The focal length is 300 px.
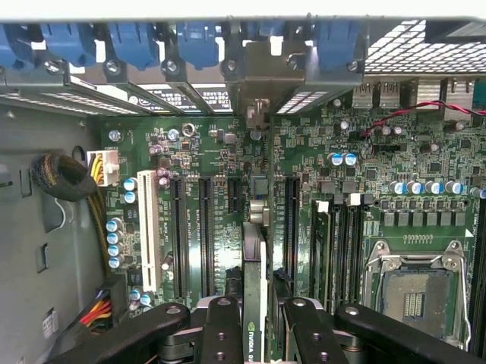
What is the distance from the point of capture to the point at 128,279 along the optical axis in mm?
222

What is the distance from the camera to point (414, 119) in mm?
208

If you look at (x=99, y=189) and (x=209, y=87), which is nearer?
(x=209, y=87)

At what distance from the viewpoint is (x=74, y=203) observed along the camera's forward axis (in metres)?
0.191

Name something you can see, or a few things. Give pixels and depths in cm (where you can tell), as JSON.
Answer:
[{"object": "gpu", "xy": [253, 280]}, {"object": "motherboard", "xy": [326, 144], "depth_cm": 21.2}]

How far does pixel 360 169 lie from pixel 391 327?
0.473 ft

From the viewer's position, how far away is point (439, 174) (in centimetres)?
21.4

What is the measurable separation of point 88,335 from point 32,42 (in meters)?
0.163

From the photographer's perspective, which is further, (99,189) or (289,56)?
(99,189)

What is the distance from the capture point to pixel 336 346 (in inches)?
3.01

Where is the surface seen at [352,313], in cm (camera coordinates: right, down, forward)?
(3.6, 4.2, 9.6)

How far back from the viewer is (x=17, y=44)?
91 millimetres

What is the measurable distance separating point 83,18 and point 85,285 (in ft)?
0.626

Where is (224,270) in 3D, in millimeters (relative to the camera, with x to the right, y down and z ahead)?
(-13, 64, 223)

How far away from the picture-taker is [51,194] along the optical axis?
0.509 feet

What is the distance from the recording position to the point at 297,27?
9.3 cm

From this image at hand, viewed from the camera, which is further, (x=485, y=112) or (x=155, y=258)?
(x=155, y=258)

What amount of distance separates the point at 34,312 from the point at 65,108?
110 mm
